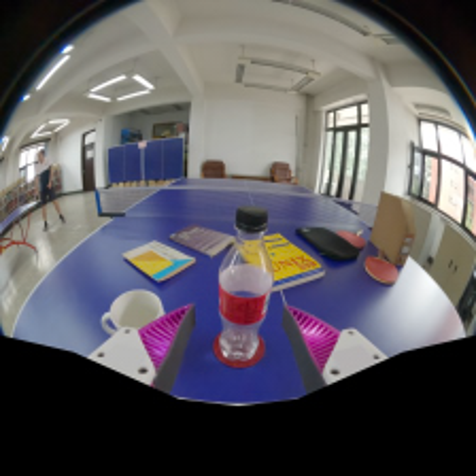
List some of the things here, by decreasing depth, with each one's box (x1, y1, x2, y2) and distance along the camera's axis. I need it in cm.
- brown leather armchair: [270, 162, 298, 185], 536.1 cm
- brown leather armchair: [202, 159, 225, 178], 518.1 cm
- red table tennis paddle: [336, 230, 366, 249], 73.2 cm
- black pouch: [295, 227, 361, 261], 65.5 cm
- purple book: [170, 225, 234, 257], 63.0 cm
- red table tennis paddle: [366, 257, 400, 285], 51.0 cm
- yellow book: [264, 234, 325, 291], 49.4 cm
- blue and yellow book: [123, 242, 196, 280], 49.2 cm
- white mug: [102, 291, 164, 336], 26.5 cm
- red round coaster: [212, 334, 266, 368], 26.0 cm
- clear plastic bottle: [215, 206, 274, 368], 17.5 cm

